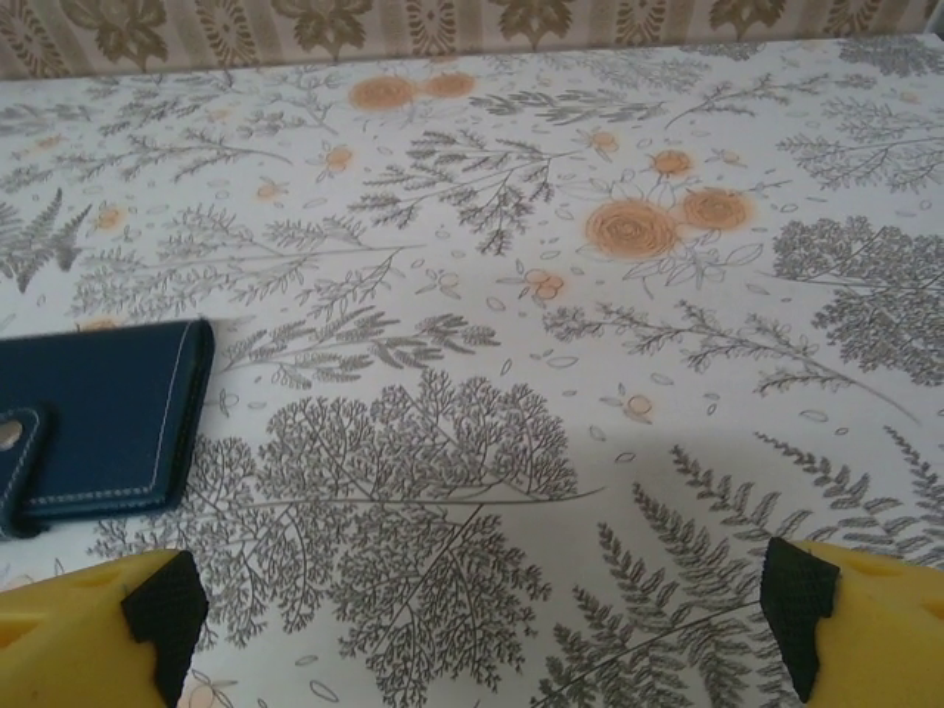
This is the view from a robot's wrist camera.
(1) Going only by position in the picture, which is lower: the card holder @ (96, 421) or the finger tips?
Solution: The finger tips.
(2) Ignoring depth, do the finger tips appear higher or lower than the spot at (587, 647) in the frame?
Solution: Higher.
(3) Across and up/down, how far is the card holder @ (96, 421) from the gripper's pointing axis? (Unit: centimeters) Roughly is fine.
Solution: 13 cm left; 3 cm down.
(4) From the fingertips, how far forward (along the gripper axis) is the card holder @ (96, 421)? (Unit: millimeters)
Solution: 96 mm.
